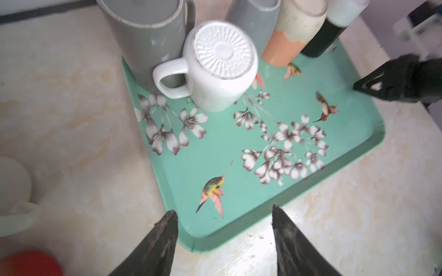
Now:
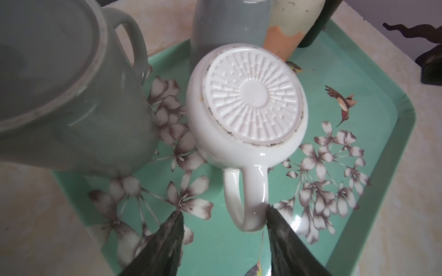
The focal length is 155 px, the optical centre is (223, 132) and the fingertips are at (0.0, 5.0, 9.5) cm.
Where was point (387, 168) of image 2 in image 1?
[340, 163]
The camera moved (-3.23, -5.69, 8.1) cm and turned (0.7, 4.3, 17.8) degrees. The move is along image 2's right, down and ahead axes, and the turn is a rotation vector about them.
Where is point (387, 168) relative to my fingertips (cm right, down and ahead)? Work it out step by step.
Same point in image 1: (340, 163)
Lens distortion: small
Corrected for the turn = (340, 163) rotated by (-0.7, -4.3, -17.8) degrees = (327, 130)
Disparity in x = 327 - 387 = -60 px
Pixels from centre = 327 - 223 = 104 px
Depth = (focal length · move right - pixels from centre · move ahead) / disparity = (155 · (-3.23) - 104 · 8.1) / (-60) = (-500.65 - 842.4) / (-60) = -1343.05 / (-60) = 22.4 cm
Right of the camera ≈ 23.7 cm
Down from the camera ≈ 5.0 cm
From the fingertips = (right, down, depth) - fingertips = (23.7, 5.0, 22.4) - (0.0, 5.0, 9.5) = (23.7, 0.0, 12.9) cm
Between the fingers? no
